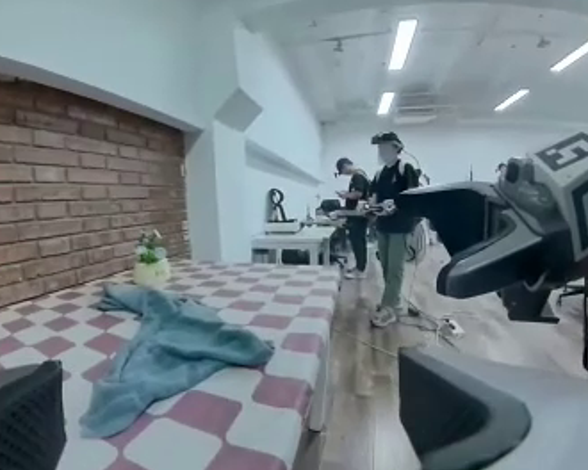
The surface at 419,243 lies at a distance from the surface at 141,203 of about 216.3 centimeters.
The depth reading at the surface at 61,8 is 45.9 centimeters.
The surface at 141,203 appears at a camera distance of 105.6 centimeters.
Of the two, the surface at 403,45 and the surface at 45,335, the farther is the surface at 403,45.
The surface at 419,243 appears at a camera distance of 230.2 centimeters.
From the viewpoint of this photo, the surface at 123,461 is 19.2 centimeters away.
